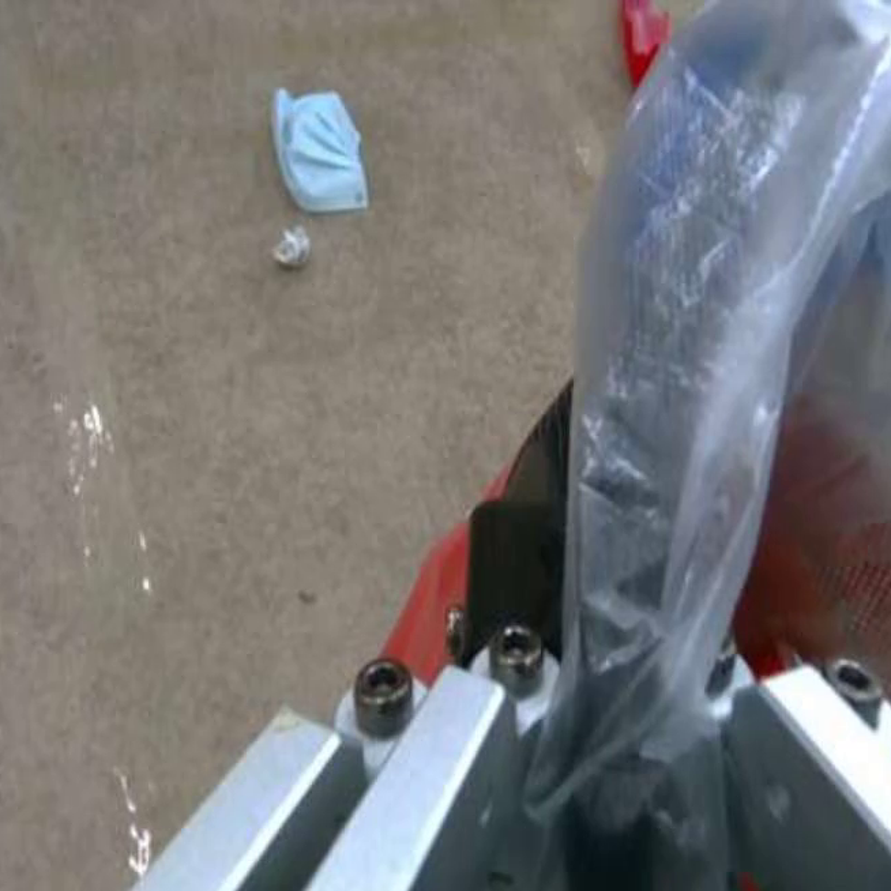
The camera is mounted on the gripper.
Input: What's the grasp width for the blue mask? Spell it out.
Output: three inches
